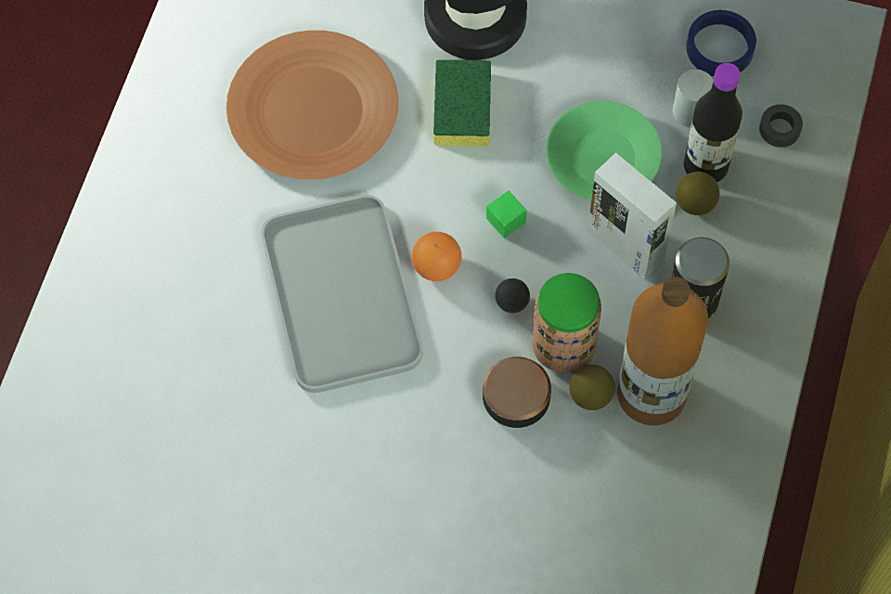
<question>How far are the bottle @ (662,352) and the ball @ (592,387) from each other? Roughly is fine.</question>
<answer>about 19 cm</answer>
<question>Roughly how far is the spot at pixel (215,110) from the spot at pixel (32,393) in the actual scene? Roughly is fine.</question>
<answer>about 46 cm</answer>
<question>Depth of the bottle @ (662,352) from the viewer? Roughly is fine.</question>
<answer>about 219 cm</answer>
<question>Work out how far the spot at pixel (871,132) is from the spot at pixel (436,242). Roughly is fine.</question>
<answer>about 145 cm</answer>
